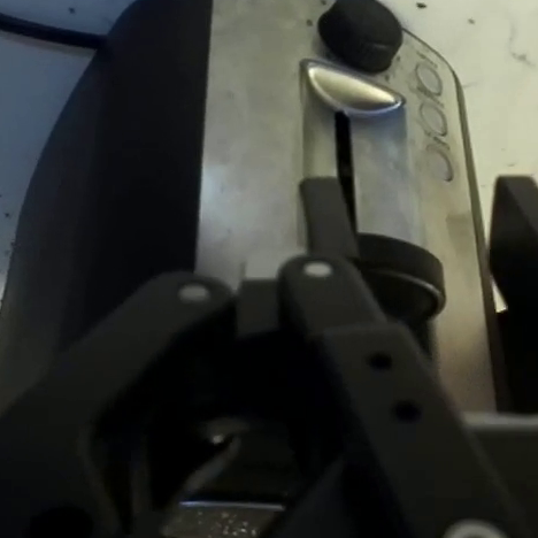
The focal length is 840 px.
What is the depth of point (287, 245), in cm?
22.6
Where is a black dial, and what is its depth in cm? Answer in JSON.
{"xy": [360, 32], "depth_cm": 27.8}
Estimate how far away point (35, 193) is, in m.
0.37
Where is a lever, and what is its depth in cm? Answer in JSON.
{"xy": [413, 266], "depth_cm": 22.0}
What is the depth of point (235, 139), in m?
0.25
